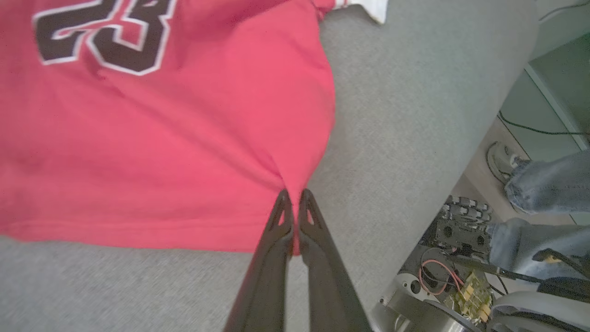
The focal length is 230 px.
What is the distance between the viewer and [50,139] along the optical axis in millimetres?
141

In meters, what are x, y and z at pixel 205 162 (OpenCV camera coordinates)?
(-0.064, -0.010, 0.161)

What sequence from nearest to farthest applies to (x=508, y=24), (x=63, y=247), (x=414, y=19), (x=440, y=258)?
(x=63, y=247), (x=414, y=19), (x=508, y=24), (x=440, y=258)

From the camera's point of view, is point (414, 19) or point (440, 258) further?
point (440, 258)

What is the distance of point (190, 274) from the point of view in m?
0.167

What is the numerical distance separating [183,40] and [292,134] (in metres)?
0.110

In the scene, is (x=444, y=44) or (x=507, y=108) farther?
(x=507, y=108)

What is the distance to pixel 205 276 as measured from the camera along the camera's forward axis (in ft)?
0.559

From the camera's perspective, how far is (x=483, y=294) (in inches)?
19.93

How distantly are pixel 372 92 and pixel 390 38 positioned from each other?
2.93 inches

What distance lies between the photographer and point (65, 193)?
142 mm

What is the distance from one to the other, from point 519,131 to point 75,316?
1.186m

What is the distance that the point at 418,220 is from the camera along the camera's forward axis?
0.254 m

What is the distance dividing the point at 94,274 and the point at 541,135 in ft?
3.851

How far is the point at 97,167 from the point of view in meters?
0.148

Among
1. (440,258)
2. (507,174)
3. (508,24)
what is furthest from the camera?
(507,174)

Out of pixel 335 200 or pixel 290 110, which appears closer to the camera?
pixel 290 110

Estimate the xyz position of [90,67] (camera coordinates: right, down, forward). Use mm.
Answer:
(-136, -72, 143)

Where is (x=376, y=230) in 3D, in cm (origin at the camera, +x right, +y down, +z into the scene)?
(8.2, 5.6, 22.7)

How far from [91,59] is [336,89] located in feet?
0.629

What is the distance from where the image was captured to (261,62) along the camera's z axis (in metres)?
0.174

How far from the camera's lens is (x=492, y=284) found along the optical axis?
0.523m

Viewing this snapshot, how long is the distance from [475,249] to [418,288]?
0.549ft
